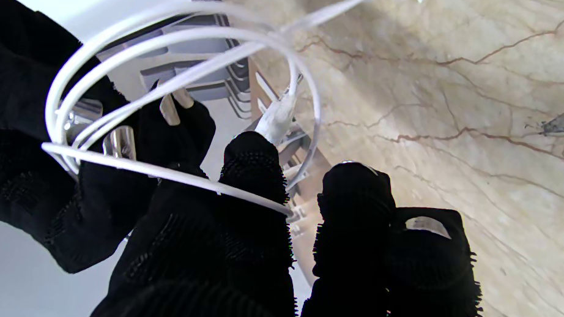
Tell me if the surface at column 419, row 54 is nearer to the camera than 10 cm.
Answer: No
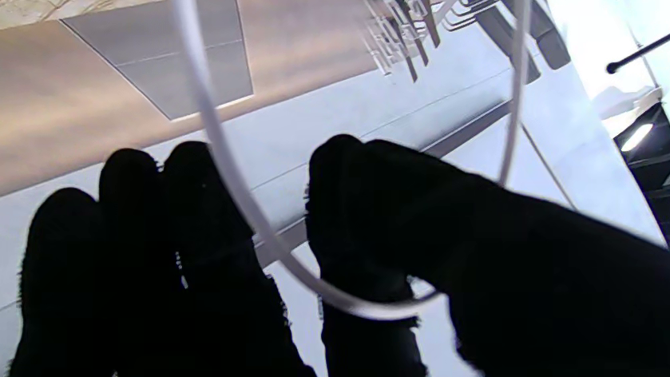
Tell me if the surface at column 497, row 155 is nearer to the camera than 40 cm.
Answer: No
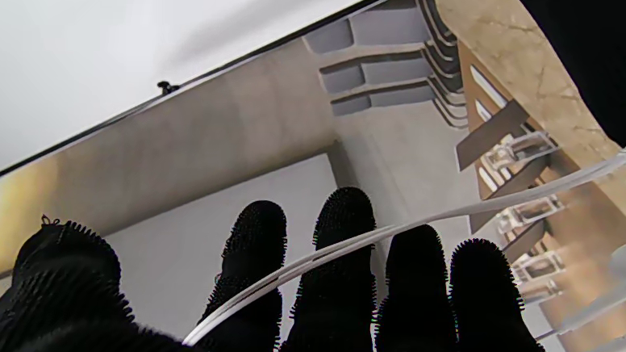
Tell me if the surface at column 120, row 246 is nearer to the camera than 200 cm.
Answer: Yes
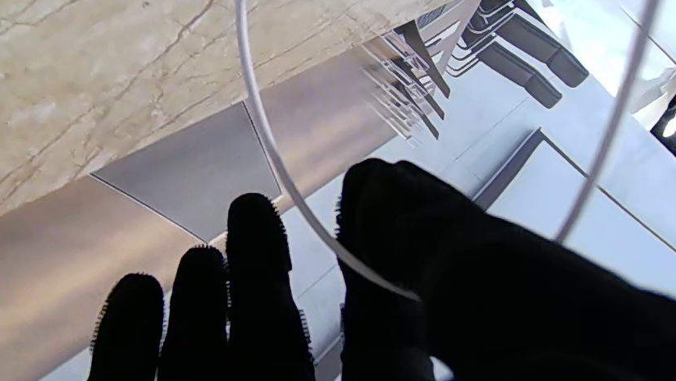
Tell me if the surface at column 64, row 208 is nearer to the camera than 75 cm.
Answer: Yes
